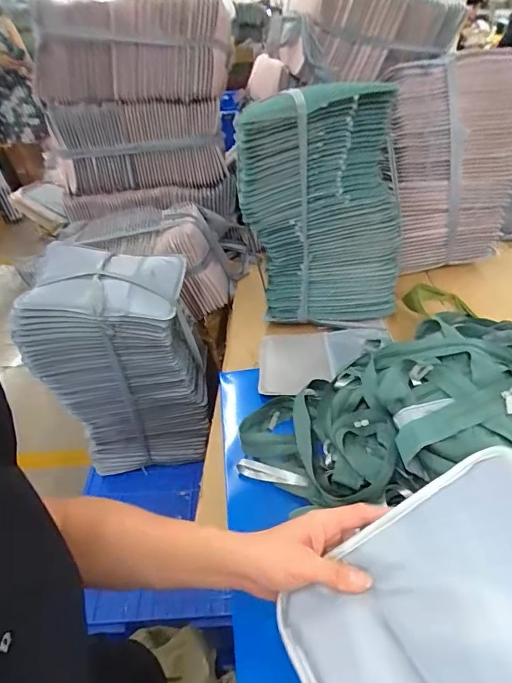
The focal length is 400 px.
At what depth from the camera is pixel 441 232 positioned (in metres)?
1.004

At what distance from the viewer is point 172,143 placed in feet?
3.616

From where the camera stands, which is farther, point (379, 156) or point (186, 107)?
point (186, 107)

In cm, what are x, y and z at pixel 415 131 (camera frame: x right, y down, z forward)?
(36.0, -47.5, 89.8)

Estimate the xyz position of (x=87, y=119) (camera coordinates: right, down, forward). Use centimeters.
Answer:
(-43.5, -57.3, 102.6)

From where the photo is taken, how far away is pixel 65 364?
0.779 meters

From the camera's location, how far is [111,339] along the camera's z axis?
0.744 m

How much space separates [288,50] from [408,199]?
475 mm

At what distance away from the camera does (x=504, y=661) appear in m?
0.310

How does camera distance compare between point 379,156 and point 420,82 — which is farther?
point 420,82

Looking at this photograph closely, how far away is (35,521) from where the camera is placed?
300 millimetres

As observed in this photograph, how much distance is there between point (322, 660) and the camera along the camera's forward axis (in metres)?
0.343

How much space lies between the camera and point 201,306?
104.1 cm

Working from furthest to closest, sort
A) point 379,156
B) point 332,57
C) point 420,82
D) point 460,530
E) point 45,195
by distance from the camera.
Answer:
1. point 45,195
2. point 332,57
3. point 420,82
4. point 379,156
5. point 460,530

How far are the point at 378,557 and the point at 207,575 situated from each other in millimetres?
169

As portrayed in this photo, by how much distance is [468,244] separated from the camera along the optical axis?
1.031m

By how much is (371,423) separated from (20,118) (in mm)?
2661

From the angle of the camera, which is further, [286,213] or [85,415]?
[85,415]

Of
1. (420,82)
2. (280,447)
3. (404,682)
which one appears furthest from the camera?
(420,82)

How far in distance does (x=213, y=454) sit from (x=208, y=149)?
78.6cm

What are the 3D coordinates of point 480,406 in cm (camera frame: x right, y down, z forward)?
(32.6, 9.5, 57.7)

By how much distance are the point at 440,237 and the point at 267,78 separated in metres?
0.638

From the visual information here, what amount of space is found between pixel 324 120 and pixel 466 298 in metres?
0.605
